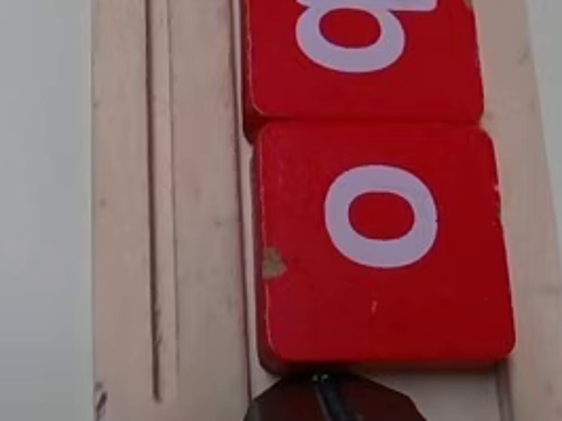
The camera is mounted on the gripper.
In camera coordinates, the point at (134, 119) has a depth of 10.9 centimetres.
In camera coordinates, the point at (125, 134) has a depth of 10.8 centimetres.
In camera coordinates, the point at (427, 62) has a depth of 11.0 centimetres.
In camera coordinates, the point at (459, 75) has a depth of 11.0 centimetres.
In camera coordinates, the point at (410, 316) has a depth of 9.6 centimetres.
